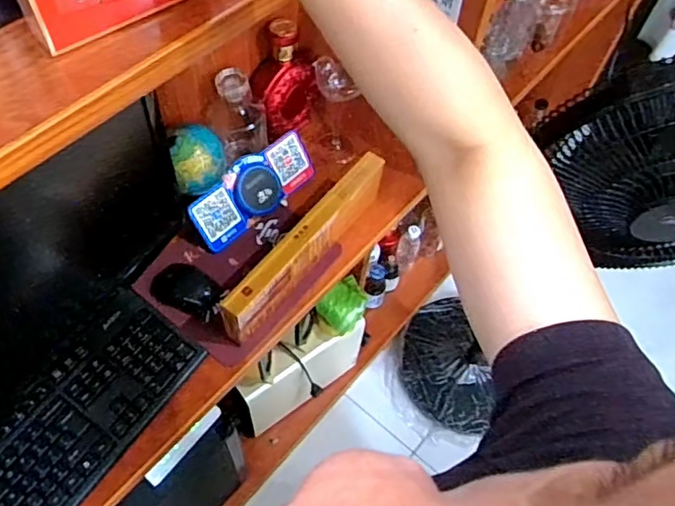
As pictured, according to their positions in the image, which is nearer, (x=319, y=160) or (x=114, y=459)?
(x=114, y=459)

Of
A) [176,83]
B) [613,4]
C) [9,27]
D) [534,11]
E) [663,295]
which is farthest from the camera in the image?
[663,295]

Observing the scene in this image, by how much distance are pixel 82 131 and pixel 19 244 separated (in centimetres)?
43.5

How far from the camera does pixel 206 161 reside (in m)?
0.770

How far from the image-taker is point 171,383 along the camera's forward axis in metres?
0.719

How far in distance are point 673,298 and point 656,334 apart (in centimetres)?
10.6

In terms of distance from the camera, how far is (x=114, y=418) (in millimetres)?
680

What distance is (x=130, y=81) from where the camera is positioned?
0.333 m

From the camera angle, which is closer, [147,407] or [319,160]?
[147,407]

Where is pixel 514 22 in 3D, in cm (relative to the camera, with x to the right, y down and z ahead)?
(32.5, -42.6, 107.4)

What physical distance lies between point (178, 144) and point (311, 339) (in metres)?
0.558

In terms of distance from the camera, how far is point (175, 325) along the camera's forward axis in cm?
76.1

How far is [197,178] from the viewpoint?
77.0cm

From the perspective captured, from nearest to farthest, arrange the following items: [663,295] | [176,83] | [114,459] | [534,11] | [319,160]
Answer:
[114,459], [176,83], [319,160], [534,11], [663,295]

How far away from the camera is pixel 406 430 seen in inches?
55.73

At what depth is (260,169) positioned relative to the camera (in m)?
0.849

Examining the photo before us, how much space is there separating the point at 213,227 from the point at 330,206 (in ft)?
0.581

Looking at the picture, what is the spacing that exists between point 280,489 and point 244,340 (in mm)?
746

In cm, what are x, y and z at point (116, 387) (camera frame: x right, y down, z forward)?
(-27.2, 16.4, 69.2)

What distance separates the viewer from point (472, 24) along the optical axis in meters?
0.693

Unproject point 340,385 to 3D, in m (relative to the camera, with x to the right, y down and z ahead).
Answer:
(0.005, 0.329, 1.430)

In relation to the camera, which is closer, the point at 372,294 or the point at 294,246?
the point at 294,246

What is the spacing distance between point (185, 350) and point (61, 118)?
47.9cm
